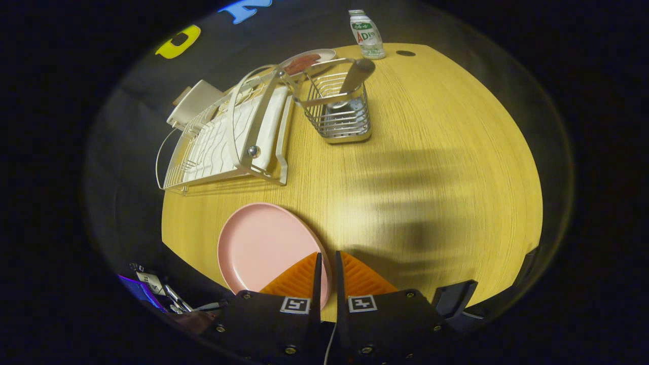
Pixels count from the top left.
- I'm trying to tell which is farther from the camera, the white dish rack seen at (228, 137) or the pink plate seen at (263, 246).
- The pink plate
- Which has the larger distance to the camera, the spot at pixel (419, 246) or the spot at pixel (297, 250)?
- The spot at pixel (297, 250)
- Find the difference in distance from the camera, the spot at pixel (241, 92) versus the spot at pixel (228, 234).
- 53 millimetres
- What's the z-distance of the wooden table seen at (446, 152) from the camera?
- 173 millimetres
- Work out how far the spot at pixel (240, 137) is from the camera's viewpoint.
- 308 millimetres
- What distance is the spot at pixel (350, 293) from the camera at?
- 78 millimetres
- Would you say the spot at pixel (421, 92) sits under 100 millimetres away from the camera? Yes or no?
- No
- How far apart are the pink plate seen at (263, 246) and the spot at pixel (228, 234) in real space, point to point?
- 71 millimetres
